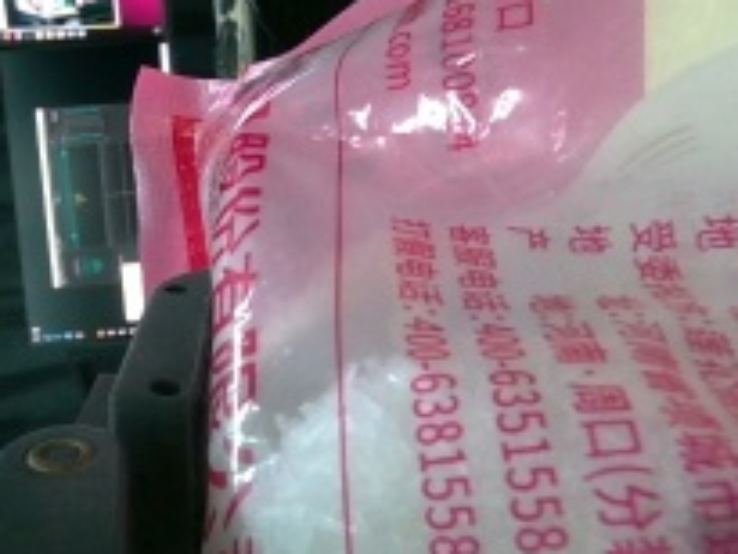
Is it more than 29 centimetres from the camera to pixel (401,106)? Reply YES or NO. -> NO
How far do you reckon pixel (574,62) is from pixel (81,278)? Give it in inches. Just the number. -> 78.5
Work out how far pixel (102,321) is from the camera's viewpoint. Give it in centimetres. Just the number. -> 197.8
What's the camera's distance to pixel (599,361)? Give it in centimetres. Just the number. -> 8.9
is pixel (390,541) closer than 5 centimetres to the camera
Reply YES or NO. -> NO
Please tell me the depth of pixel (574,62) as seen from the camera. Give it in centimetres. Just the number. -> 13.4
